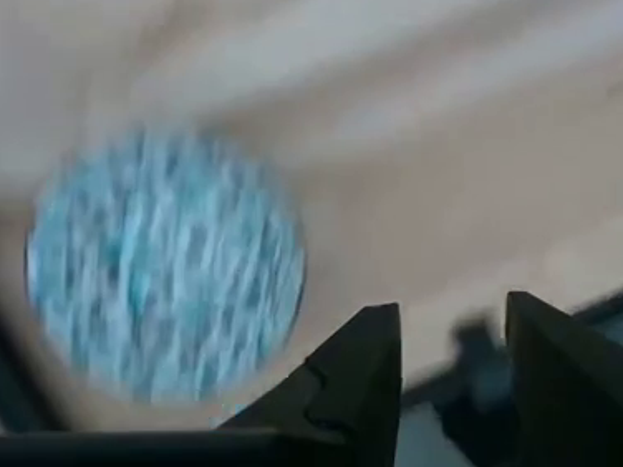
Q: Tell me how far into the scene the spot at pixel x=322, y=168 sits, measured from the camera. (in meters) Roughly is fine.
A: 0.31 m
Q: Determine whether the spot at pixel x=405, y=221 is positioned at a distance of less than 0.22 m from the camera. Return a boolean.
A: false
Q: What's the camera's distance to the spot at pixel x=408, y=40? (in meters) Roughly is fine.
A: 0.29 m
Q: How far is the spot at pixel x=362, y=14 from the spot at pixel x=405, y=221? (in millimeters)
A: 119 mm
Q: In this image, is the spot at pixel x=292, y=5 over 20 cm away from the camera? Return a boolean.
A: true
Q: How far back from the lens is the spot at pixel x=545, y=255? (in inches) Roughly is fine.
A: 12 in
